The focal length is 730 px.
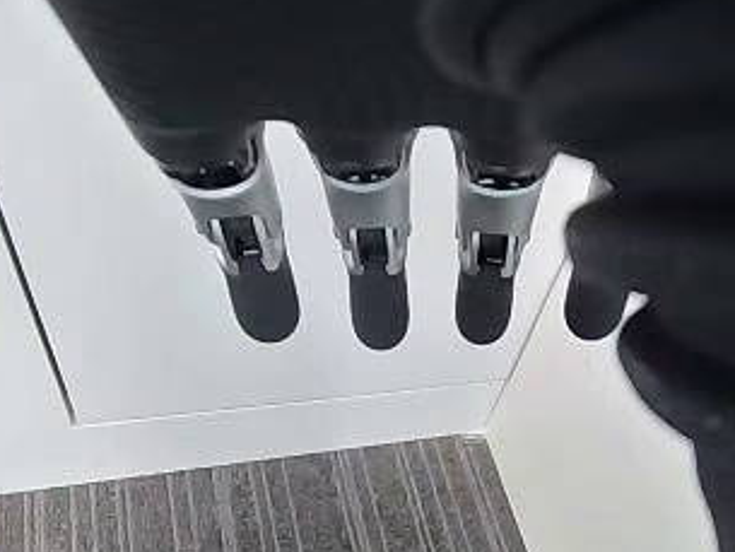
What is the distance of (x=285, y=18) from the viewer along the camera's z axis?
78 mm

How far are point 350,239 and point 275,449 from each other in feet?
2.022

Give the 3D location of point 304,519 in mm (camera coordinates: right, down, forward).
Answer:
(-61, 238, 709)

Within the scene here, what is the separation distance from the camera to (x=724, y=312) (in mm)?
61

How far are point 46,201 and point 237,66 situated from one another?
0.509 meters

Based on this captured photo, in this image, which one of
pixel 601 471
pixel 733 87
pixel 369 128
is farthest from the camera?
pixel 601 471

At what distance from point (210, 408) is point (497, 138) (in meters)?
0.636

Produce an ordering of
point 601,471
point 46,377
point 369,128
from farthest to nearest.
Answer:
point 46,377 → point 601,471 → point 369,128

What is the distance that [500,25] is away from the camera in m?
0.066

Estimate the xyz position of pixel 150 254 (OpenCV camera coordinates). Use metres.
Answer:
(-0.157, -0.013, 0.586)

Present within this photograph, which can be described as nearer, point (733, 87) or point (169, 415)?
point (733, 87)

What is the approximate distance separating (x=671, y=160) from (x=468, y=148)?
7.4cm

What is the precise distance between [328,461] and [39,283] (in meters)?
0.315

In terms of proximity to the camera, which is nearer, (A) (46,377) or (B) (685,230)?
(B) (685,230)

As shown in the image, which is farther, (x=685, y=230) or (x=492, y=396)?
(x=492, y=396)

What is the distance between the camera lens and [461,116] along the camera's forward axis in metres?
0.097

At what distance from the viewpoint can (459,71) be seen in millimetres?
79

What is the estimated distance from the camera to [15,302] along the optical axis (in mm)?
600

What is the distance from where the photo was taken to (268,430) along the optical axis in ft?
2.404

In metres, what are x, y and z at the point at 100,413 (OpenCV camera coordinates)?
(-0.232, 0.124, 0.683)

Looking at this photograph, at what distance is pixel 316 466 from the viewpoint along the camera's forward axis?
2.463 feet

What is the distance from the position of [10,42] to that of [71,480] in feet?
1.328

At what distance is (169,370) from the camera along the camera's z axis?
2.172 feet
